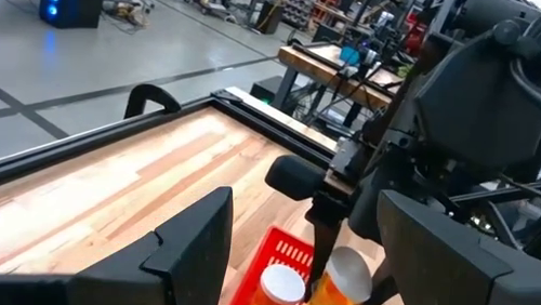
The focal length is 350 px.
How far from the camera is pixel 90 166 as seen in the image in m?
0.49

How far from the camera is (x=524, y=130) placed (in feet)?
0.57

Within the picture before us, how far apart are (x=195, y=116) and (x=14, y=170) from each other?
1.223 ft

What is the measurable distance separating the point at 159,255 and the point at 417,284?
0.195ft

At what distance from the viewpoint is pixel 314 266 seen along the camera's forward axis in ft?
0.92

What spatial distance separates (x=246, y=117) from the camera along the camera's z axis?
809mm

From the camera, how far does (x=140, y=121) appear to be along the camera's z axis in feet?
2.02

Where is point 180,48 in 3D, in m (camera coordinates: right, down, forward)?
(-1.034, -1.196, 4.012)

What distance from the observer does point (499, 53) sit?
17.6cm

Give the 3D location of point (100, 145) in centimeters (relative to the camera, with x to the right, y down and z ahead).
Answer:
(-25.7, -1.1, 53.2)

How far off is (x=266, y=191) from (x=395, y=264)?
51.7 centimetres

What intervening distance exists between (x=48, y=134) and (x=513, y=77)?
2156 millimetres

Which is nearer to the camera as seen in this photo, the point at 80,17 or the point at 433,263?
the point at 433,263

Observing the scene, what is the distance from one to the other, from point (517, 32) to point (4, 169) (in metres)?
0.50

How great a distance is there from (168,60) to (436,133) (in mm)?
3662

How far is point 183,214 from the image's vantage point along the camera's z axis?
0.09 m

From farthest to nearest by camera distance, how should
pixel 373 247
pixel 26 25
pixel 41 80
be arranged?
pixel 26 25 > pixel 41 80 > pixel 373 247

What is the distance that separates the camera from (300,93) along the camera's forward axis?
6.951 ft

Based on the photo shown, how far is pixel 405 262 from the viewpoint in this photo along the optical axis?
8.9 centimetres

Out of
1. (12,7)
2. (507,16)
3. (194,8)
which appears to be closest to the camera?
(507,16)

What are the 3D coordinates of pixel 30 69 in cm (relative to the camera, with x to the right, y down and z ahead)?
(-163.6, -56.5, 239.6)

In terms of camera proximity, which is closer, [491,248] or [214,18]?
[491,248]

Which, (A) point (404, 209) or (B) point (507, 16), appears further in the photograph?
(B) point (507, 16)
